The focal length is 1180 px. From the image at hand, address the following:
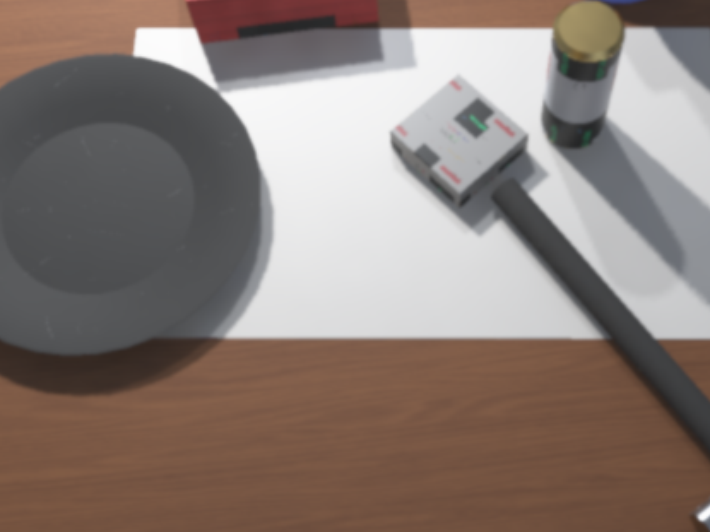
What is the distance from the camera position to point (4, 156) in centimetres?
99.6

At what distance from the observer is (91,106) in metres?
1.010

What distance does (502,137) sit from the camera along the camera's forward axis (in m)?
0.952

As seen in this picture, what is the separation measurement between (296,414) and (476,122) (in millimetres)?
277

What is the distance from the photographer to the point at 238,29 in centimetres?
102.6

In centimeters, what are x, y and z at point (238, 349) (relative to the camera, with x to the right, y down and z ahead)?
(-9.0, 6.5, 92.0)

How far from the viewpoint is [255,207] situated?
0.946 m

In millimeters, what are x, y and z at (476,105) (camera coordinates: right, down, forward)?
(99, -131, 966)

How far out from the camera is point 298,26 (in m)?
1.031

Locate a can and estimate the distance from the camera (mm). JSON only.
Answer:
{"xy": [580, 72], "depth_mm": 868}

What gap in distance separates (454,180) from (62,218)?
317mm

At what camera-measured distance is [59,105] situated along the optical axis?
39.78 inches

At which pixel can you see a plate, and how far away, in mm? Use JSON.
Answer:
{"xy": [91, 204], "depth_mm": 977}

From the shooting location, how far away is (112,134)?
1003 millimetres
